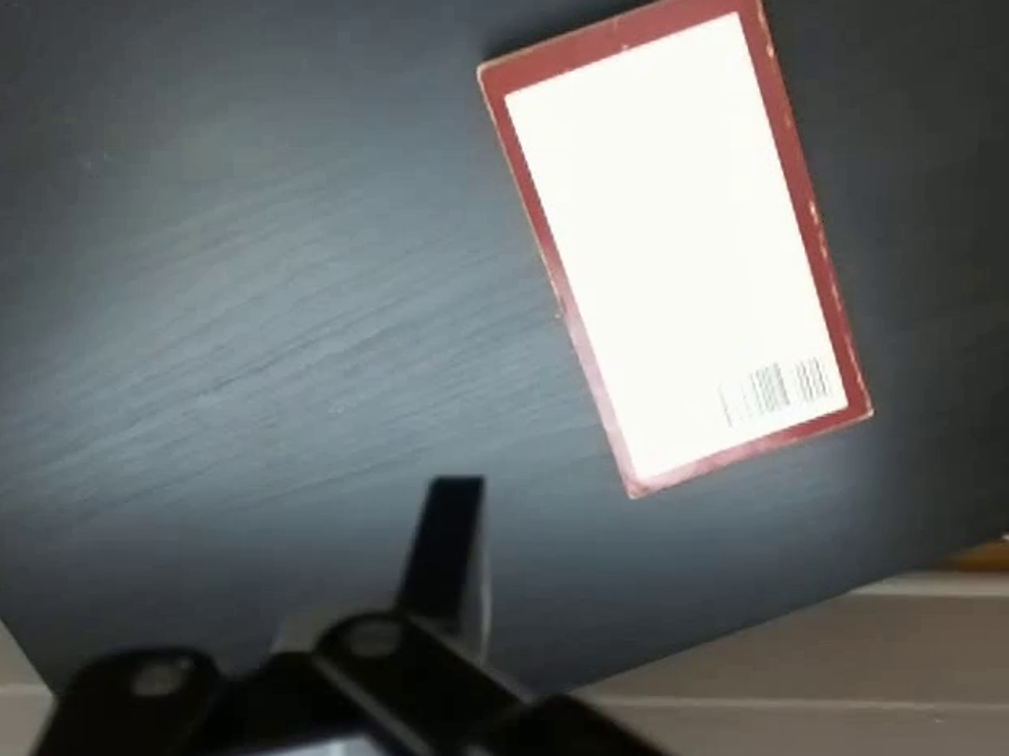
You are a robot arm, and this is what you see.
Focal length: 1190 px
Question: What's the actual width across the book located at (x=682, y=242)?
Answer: around 10.9 centimetres

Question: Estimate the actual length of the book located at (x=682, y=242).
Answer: around 19.0 centimetres

